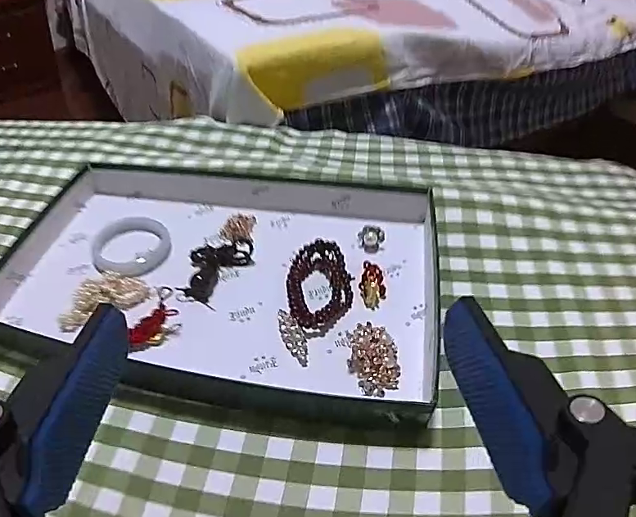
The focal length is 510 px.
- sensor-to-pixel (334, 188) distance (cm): 43
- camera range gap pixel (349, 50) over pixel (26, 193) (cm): 16
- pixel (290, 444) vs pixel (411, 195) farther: pixel (411, 195)
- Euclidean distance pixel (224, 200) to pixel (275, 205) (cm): 5
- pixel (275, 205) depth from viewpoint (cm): 44
